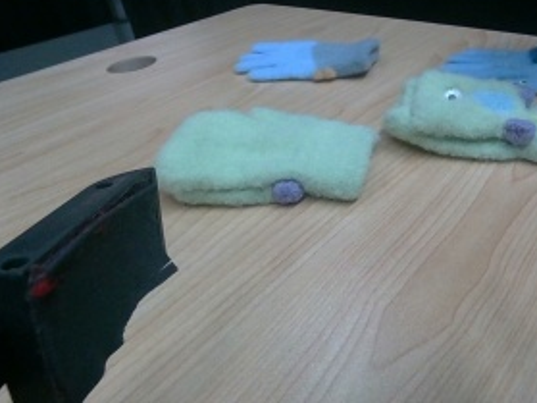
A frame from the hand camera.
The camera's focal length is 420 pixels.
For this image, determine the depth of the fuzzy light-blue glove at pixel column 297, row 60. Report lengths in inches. Around 14.5 inches.
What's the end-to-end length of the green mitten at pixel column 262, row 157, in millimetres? Around 111 millimetres.
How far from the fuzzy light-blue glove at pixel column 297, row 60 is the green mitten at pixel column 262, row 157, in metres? Around 0.180 metres.
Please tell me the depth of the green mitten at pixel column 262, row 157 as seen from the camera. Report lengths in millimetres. Around 213 millimetres.
